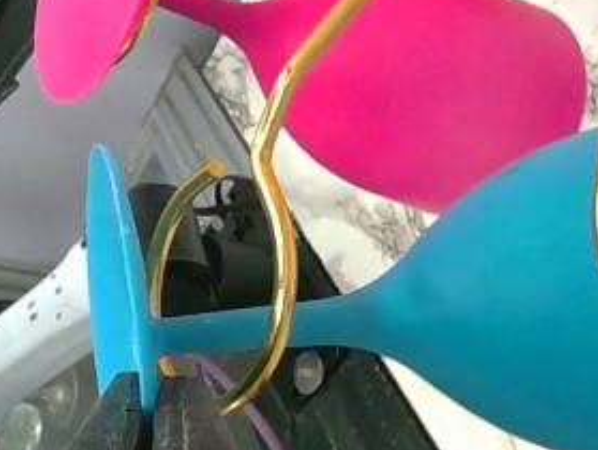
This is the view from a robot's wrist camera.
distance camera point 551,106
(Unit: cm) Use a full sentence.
From the lens, point 551,106 is about 28.8cm away.

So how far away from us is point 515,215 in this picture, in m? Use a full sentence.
The depth of point 515,215 is 0.166m.

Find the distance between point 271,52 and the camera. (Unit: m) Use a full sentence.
Measured from the camera, point 271,52 is 0.260m away.

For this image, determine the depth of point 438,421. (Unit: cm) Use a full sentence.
The camera sees point 438,421 at a depth of 50.3cm.

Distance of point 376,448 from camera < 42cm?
no

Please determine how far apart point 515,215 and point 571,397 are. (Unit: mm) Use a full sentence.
Measured point to point, point 515,215 and point 571,397 are 35mm apart.

